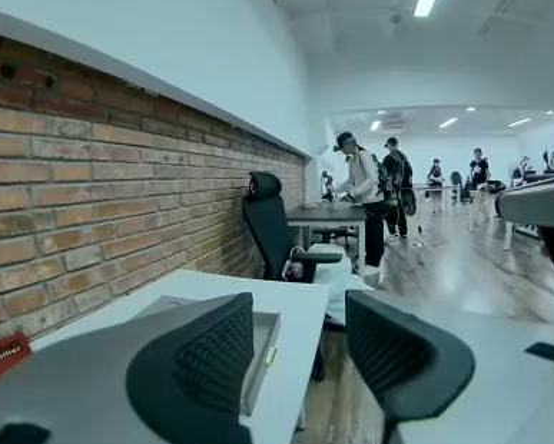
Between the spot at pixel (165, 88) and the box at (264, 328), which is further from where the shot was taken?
the spot at pixel (165, 88)

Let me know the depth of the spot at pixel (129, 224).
roughly 2.1 feet

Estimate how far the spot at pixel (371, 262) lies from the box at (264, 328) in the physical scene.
roughly 6.7 feet

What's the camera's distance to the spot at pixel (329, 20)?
roughly 6.2 feet

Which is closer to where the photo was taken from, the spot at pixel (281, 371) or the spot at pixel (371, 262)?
the spot at pixel (281, 371)

